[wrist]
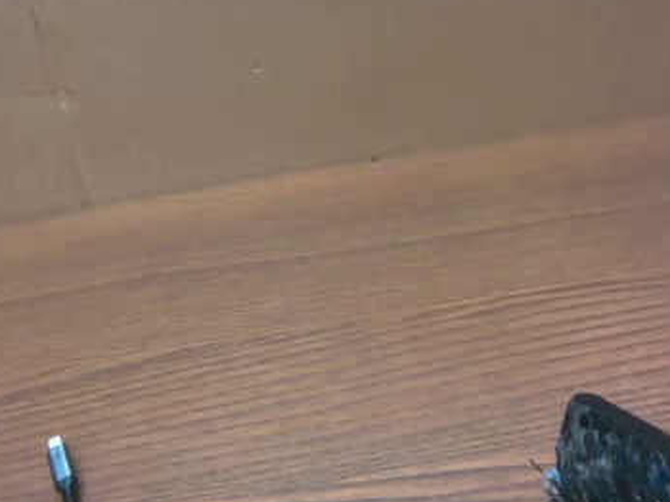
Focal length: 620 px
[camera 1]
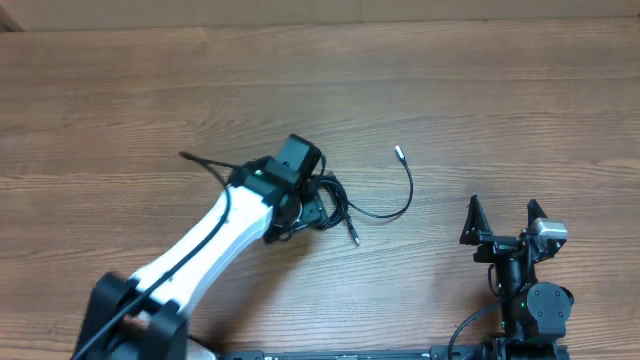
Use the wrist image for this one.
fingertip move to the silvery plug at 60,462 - 0.105 meters left, 0.192 meters down and 0.164 meters forward
